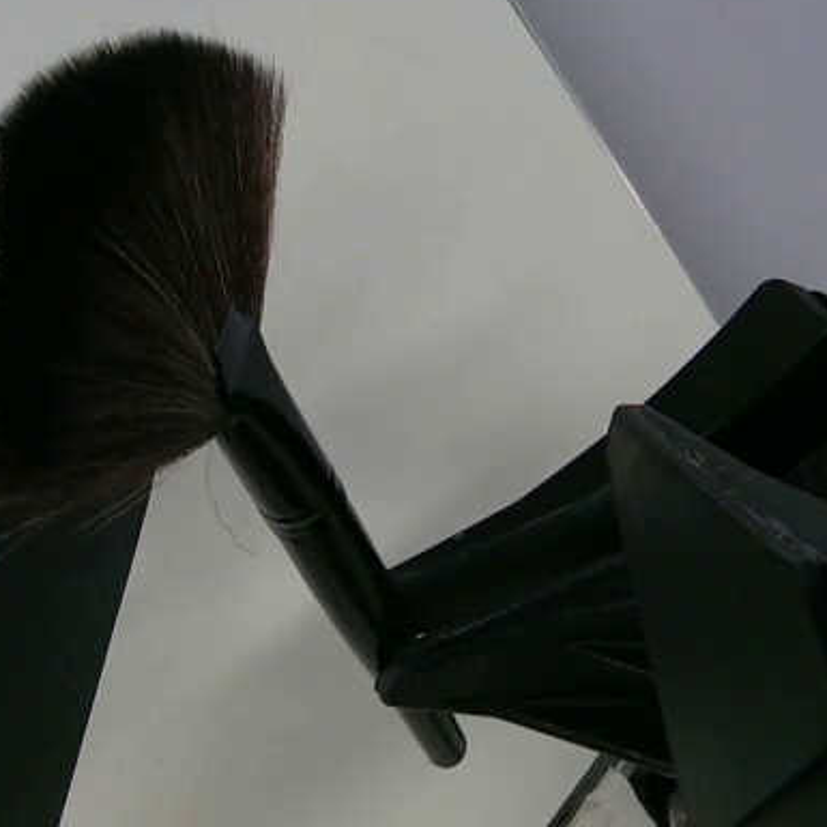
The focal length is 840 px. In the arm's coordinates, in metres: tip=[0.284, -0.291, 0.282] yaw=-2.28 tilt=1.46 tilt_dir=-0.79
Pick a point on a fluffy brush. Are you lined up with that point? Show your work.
Fluffy brush: pixel (123, 312)
Going straight down, the gripper lands at: (39, 646)
Offset right in the picture ≈ -0.055 m (as if seen from straight overhead; perspective puts the point's pixel right of the landing spot)
Offset up in the picture ≈ -0.014 m (as if seen from straight overhead; perspective puts the point's pixel above the landing spot)
Picture right, in the arm's axes = (cos(yaw), sin(yaw)) = (cos(-2.28), sin(-2.28)) = (-0.651, -0.759)
Picture up, in the arm's axes = (-sin(yaw), cos(yaw)) = (0.759, -0.651)
Move = offset right · picture right + offset up · picture up = -0.055 · (-0.651, -0.759) + (-0.014) · (0.759, -0.651) = (0.025, 0.051) m
New position = tip + move = (0.284, -0.291) + (0.025, 0.051) = (0.309, -0.240) m
Distance to move = √(0.025² + 0.051²) = 0.057 m
Lined up (within 0.02 m)? 0.057 ≥ 0.02, so no
